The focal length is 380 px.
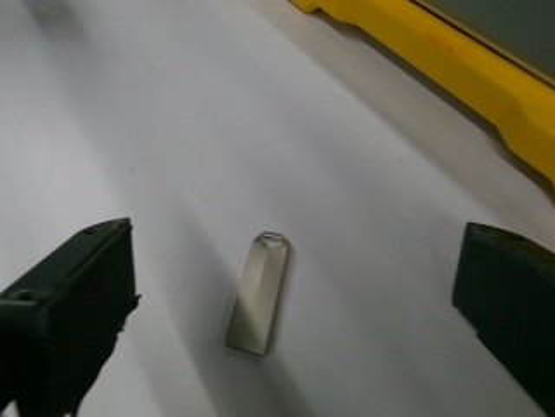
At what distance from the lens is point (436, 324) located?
0.115 metres

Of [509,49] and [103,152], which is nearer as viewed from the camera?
[509,49]

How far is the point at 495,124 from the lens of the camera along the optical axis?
5.44 inches

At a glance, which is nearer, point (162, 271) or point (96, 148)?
point (162, 271)

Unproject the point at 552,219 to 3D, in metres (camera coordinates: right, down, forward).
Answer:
(0.092, 0.004, 0.131)

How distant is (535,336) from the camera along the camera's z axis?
0.068 metres

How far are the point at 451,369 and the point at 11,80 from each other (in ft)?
0.750

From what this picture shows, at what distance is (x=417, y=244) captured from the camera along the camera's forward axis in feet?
0.422

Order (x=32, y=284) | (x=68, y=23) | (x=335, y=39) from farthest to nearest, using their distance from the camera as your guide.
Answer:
(x=68, y=23) → (x=335, y=39) → (x=32, y=284)

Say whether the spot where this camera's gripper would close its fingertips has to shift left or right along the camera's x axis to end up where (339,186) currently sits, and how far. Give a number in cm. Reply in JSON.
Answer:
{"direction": "right", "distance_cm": 2.0}

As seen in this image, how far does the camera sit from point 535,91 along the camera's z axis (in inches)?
4.93

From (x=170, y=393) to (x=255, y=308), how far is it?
0.115 feet

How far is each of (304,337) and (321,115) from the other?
0.299ft

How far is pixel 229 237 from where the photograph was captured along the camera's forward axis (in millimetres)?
134

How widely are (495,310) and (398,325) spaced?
41mm

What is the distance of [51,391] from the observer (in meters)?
0.058

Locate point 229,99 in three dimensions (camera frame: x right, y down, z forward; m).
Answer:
(-0.022, -0.049, 0.168)

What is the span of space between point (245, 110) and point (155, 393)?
0.114 m

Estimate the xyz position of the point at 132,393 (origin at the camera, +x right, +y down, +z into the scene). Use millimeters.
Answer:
(-43, 55, 109)

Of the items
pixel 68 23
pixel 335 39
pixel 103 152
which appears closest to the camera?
pixel 103 152

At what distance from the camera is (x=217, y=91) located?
0.563 ft

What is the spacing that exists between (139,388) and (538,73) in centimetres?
16.0

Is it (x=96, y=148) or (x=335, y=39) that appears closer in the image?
(x=96, y=148)

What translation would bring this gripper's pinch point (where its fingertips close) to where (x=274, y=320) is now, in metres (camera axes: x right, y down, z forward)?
(-0.003, 0.029, 0.005)

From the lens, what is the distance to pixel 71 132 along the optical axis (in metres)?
0.164

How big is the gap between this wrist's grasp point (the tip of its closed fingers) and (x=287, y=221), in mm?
23

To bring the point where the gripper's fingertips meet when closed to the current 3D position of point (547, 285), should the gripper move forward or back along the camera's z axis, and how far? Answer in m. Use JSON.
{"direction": "back", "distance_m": 0.047}
